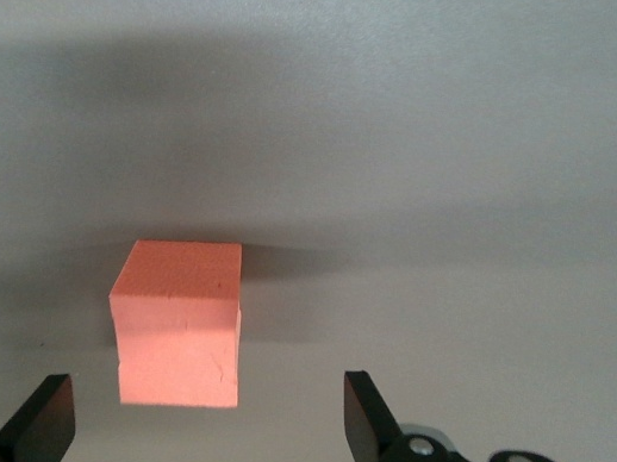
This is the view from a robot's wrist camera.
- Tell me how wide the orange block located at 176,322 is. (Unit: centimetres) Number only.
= 6.0
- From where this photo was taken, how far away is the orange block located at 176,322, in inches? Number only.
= 8.6
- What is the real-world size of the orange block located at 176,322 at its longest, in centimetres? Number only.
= 8.6
